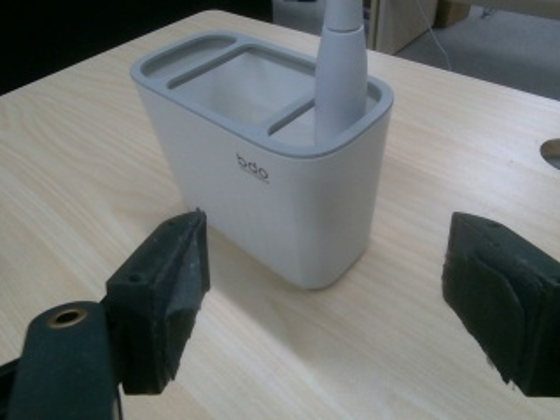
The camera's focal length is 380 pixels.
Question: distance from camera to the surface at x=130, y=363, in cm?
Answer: 7.0

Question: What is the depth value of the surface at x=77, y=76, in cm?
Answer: 47.7

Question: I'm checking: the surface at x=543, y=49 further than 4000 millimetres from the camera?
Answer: No

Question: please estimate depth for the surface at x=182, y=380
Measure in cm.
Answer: 21.0

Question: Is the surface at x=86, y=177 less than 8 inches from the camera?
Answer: No

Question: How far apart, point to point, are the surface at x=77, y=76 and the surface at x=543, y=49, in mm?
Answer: 2345

